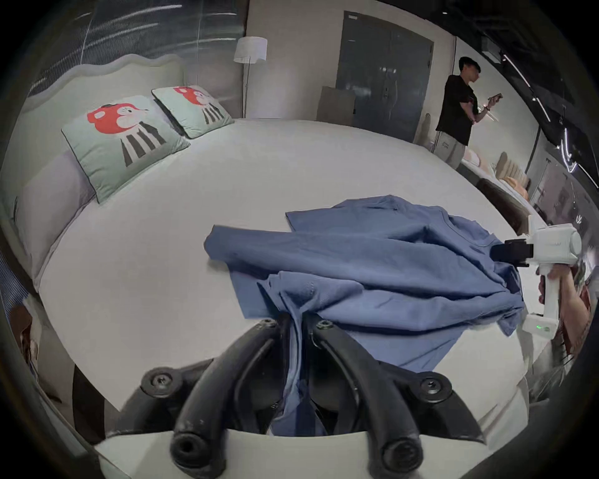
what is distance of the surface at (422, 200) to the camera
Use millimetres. 356 mm
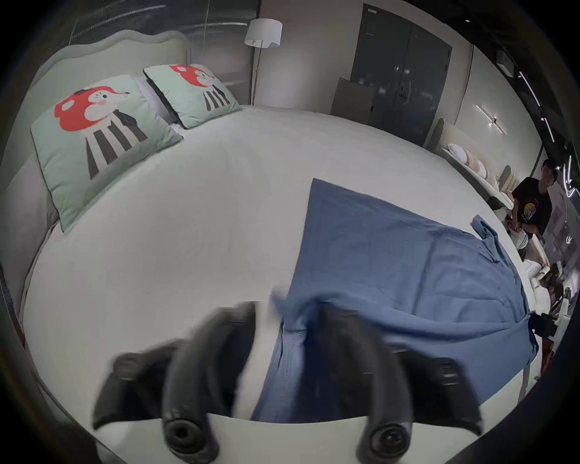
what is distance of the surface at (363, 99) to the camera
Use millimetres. 1228 mm
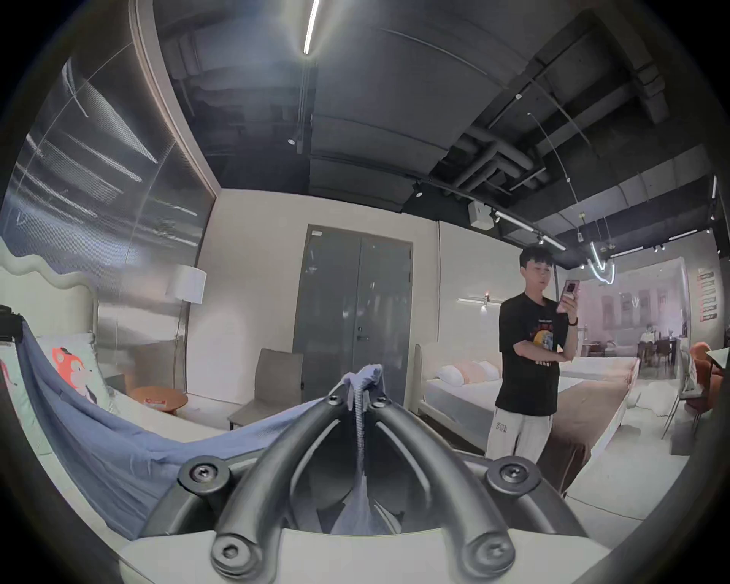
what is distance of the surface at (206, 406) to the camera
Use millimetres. 1815 mm
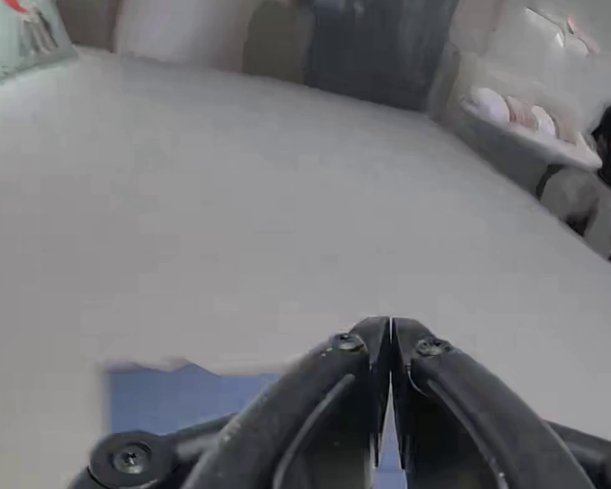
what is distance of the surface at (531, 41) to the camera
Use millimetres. 2567 mm
